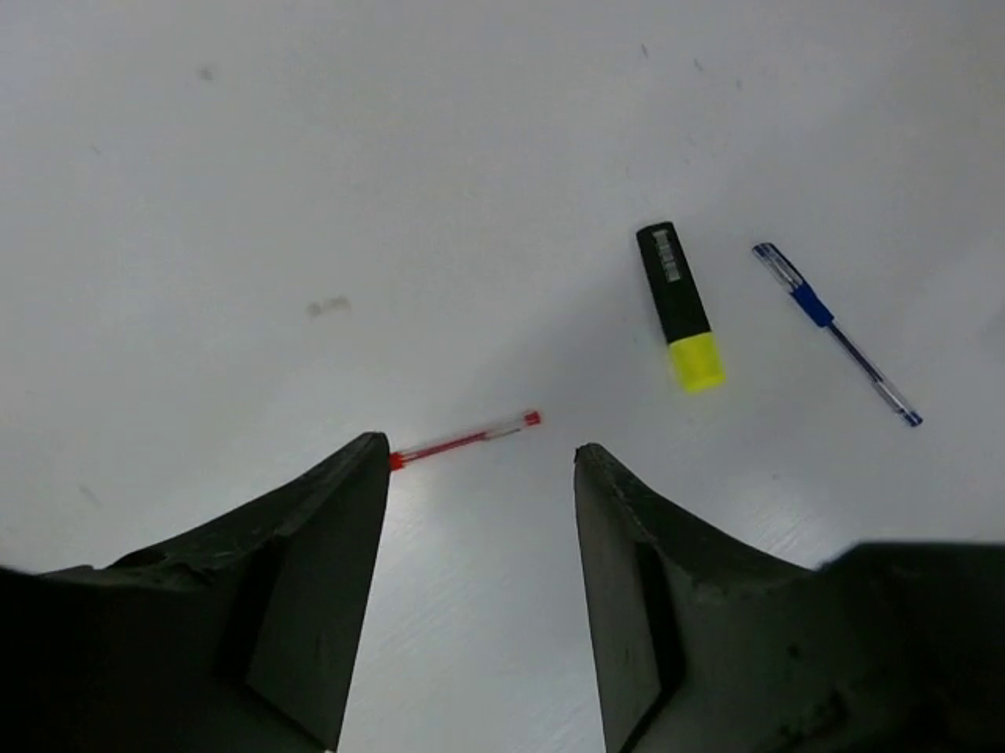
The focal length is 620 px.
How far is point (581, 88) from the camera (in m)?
0.391
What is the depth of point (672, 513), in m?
0.096
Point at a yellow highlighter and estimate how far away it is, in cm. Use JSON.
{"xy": [696, 361], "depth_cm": 36.3}
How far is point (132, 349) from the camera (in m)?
0.360
